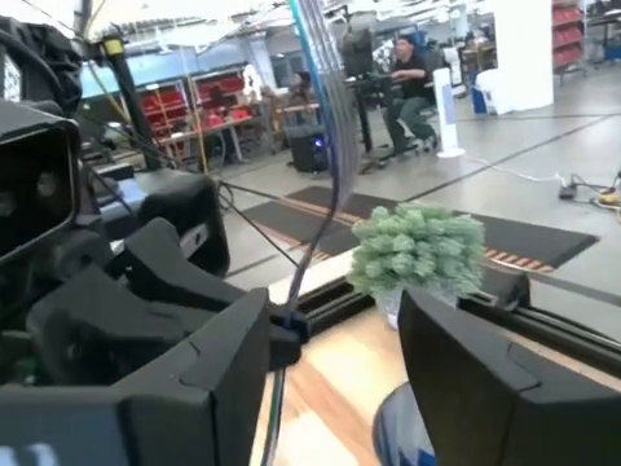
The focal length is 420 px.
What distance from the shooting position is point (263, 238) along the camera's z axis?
303.1 centimetres

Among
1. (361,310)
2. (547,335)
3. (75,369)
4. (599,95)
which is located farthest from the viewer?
(599,95)

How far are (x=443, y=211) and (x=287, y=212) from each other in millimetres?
2944

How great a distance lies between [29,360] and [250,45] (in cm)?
472.3

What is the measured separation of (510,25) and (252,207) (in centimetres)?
348.6

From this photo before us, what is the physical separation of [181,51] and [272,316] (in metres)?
4.648

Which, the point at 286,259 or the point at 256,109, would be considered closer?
the point at 286,259

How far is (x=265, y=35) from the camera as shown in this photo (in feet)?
14.503

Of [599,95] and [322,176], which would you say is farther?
[599,95]

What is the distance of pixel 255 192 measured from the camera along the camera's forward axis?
13.583 feet

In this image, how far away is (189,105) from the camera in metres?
4.329

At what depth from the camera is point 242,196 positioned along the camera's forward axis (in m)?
4.128

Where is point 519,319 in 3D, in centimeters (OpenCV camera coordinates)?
(21.5, 8.9, 44.2)

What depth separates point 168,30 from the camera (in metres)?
4.118

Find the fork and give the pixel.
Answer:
[339, 145]

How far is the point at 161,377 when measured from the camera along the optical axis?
0.197 ft

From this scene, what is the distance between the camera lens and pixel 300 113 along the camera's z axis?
4.676 metres

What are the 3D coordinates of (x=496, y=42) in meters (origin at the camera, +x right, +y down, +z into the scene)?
(2.045, -2.106, 4.755)
